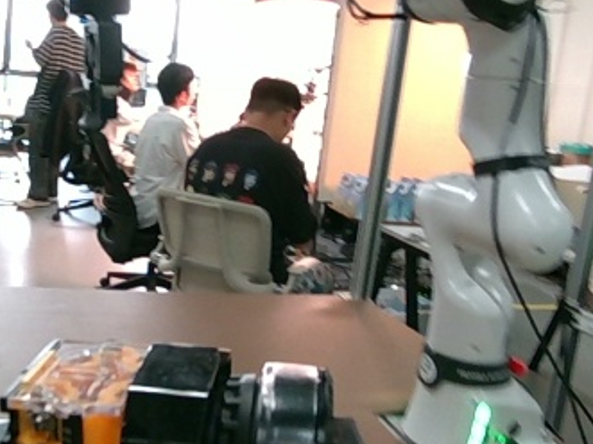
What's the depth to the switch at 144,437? I'd estimate 0.133 m.
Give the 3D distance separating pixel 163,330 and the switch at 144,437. Somewhere around 1.269 m.
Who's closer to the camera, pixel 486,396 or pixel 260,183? I'd say pixel 486,396.
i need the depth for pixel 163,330 Looks like 1.368 m.
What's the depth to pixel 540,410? That's 1.062 m.
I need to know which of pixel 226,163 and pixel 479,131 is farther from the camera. The more distant is pixel 226,163.
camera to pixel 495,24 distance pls Roughly 0.889 m from the viewpoint.
